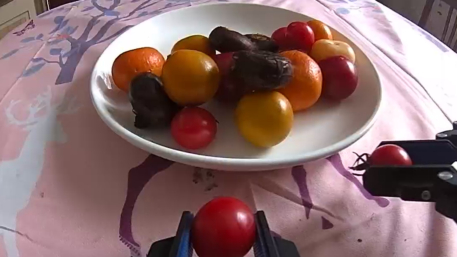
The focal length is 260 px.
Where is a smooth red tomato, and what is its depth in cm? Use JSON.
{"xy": [222, 231], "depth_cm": 10.1}
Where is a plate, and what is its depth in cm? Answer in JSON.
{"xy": [323, 130], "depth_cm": 18.6}
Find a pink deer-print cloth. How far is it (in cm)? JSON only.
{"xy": [50, 198], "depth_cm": 15.4}
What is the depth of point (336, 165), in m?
0.174
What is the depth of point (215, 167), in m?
0.135
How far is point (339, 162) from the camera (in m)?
0.176
